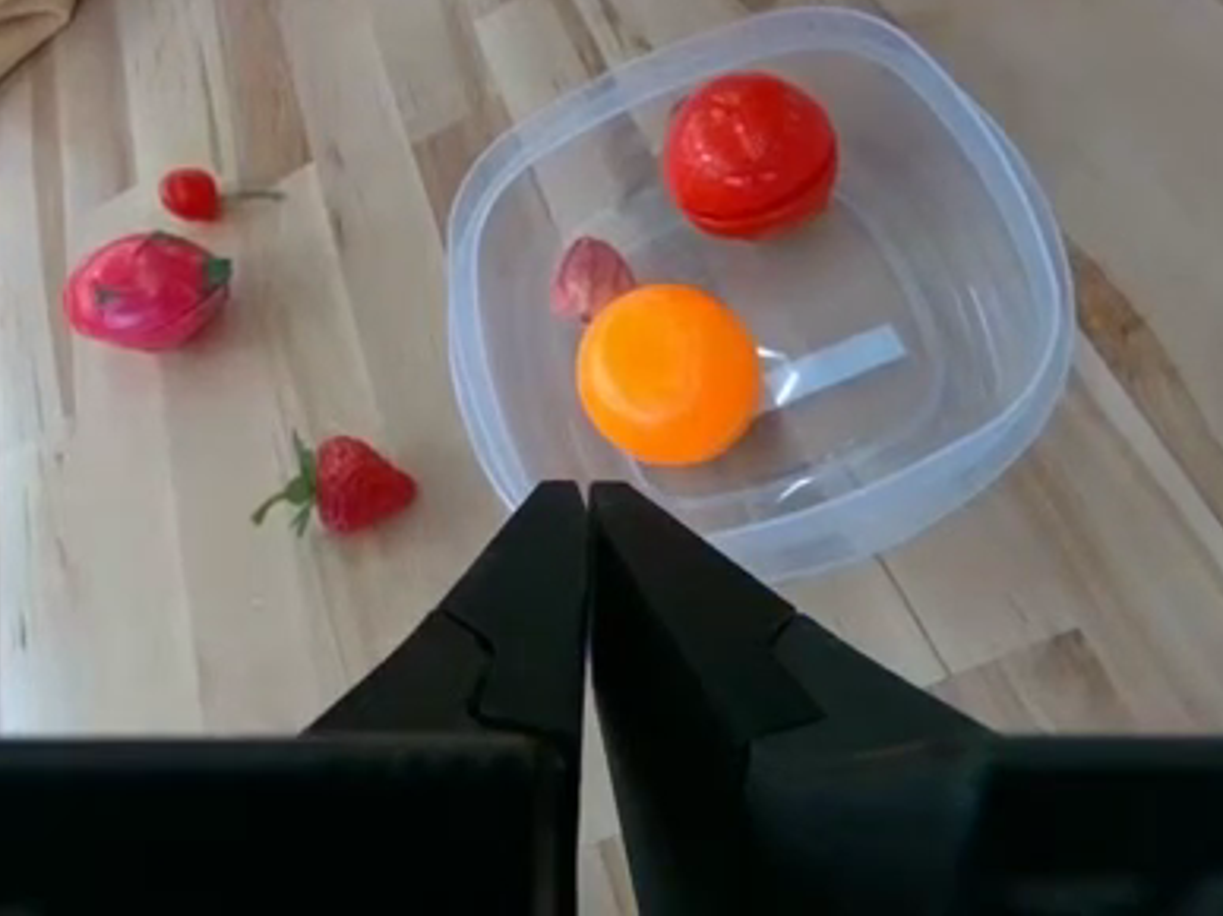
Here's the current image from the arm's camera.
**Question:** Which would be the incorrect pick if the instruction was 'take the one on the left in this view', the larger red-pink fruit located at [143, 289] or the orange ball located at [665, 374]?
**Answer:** The orange ball

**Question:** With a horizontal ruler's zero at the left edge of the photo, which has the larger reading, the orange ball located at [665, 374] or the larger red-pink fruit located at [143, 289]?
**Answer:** The orange ball

